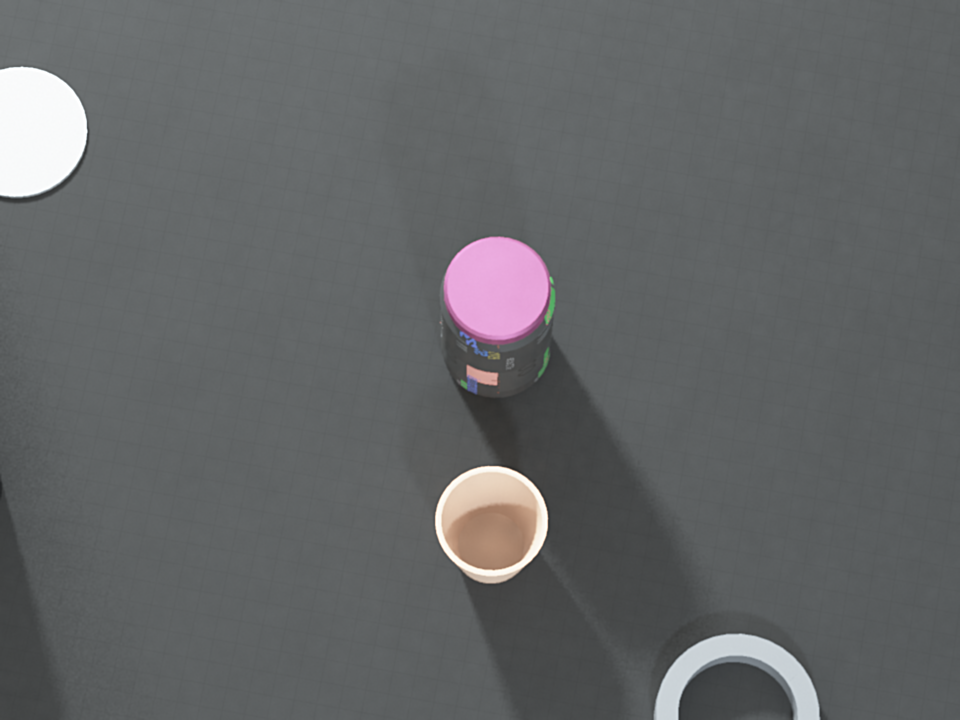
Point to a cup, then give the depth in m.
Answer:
(491, 523), 1.956 m

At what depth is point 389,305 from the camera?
2.000 m

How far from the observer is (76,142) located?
2.026m

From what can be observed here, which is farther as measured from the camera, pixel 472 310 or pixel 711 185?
pixel 711 185

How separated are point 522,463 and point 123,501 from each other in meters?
0.262

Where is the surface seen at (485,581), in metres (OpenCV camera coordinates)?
(0.004, 0.142, 1.936)

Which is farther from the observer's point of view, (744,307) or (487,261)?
(744,307)

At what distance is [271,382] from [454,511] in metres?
0.161

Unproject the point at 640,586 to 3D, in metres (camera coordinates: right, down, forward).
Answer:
(0.104, 0.147, 1.949)

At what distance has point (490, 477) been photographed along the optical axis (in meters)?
1.901

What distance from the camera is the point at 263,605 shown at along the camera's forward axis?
1.945 m

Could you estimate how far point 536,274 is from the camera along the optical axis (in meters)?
1.864

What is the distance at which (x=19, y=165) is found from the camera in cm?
202.1

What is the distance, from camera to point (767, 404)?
198.2cm

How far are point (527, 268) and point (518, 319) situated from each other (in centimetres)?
3.3

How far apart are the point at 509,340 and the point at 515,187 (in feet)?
0.634

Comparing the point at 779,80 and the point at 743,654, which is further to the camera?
the point at 779,80

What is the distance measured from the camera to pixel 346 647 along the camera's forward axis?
1.937 meters
